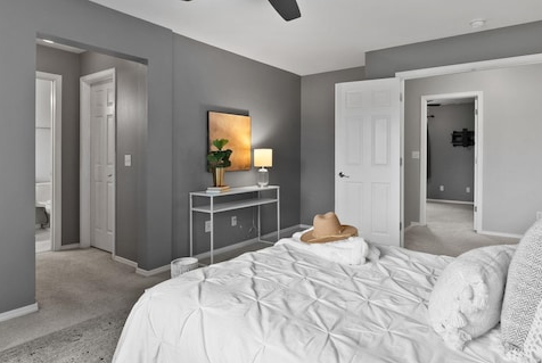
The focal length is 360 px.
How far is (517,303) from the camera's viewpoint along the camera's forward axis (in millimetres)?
1025

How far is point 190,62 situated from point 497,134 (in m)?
4.44

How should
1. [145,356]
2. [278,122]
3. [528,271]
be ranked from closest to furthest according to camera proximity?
[528,271]
[145,356]
[278,122]

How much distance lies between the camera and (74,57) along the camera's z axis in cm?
472

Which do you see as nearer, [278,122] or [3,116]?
[3,116]

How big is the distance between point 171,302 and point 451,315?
1027 millimetres

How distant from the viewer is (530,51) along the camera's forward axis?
3282 millimetres

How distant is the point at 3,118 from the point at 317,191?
4.01 m

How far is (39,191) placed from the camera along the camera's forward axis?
623 centimetres

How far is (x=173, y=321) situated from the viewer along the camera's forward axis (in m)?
1.43

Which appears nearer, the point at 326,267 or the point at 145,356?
the point at 145,356

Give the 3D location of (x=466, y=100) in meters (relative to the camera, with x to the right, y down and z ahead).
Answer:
(4.21, -1.74, 7.43)

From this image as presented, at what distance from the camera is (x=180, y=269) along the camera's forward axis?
2.86 meters

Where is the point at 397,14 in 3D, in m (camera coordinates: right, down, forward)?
(1.18, -1.55, 3.20)

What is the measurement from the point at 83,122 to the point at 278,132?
8.38 feet

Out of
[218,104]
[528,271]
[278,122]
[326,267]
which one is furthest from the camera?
[278,122]

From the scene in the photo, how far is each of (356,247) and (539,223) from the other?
93 centimetres

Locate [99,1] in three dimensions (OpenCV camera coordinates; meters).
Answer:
(-1.43, -1.52, 3.09)

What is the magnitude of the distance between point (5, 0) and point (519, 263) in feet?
11.3

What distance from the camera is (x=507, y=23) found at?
331 centimetres

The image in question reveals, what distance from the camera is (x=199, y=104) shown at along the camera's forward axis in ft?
13.7

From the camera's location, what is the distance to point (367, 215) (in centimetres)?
436

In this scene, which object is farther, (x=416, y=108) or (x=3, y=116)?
(x=416, y=108)
